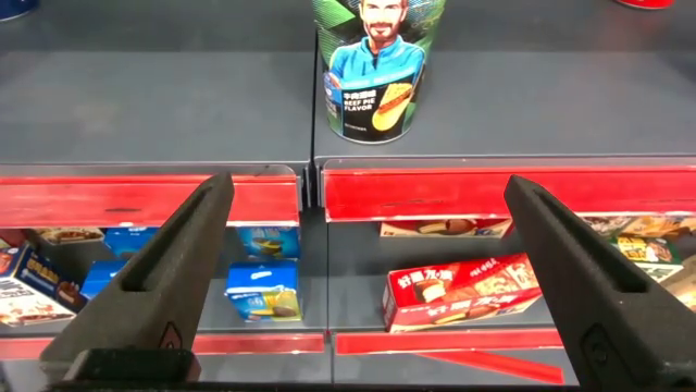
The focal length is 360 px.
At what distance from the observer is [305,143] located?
261 mm

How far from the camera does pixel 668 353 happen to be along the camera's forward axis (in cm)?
6.4

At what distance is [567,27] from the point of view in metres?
0.34

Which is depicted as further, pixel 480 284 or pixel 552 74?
pixel 480 284

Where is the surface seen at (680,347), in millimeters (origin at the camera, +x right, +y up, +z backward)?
(62, -28, -65)

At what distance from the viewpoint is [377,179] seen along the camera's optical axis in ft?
0.81

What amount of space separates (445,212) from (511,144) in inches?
2.72

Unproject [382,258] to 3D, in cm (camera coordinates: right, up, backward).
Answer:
(6.3, -11.1, -63.0)

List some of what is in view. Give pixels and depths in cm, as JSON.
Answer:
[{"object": "lower-shelf packets", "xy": [468, 293], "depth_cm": 50.5}]

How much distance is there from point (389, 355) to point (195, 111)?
23.29 inches

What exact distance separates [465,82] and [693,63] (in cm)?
20.4

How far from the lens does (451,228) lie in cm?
63.0

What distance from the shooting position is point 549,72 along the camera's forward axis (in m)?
0.30

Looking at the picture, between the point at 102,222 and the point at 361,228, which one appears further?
the point at 361,228

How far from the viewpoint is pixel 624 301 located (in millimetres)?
75

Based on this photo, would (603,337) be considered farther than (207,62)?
No

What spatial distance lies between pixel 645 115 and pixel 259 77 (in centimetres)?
31.2

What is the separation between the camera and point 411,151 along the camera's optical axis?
25.3 centimetres
